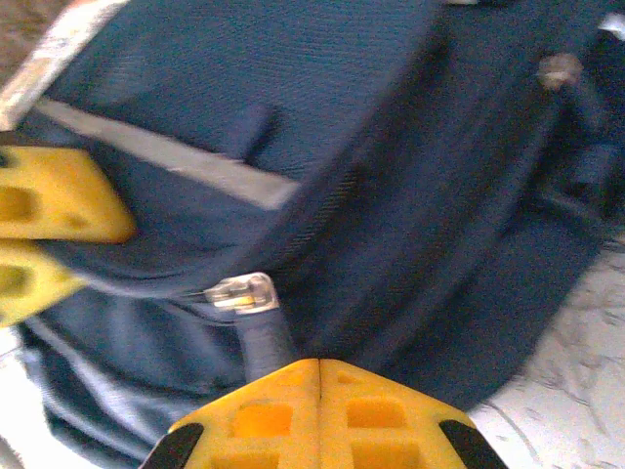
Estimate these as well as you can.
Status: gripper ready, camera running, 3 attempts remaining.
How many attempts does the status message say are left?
The status message says 3 attempts are left.

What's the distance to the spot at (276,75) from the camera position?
Depth: 12.4 centimeters.

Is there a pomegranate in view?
No, there isn't.

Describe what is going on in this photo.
A dark blue fabric item with zippers, which looks like a bag, lies on a pale surface with a marbled pattern. Yellow gripper fingers reach in from the bottom edge, and more yellow finger-like parts are at the left. The picture is somewhat blurry.

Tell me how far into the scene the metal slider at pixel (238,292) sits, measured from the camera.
It's 9.6 centimeters away.

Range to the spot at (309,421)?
Approximately 6.4 centimeters.

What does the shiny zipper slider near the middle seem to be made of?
Metal.

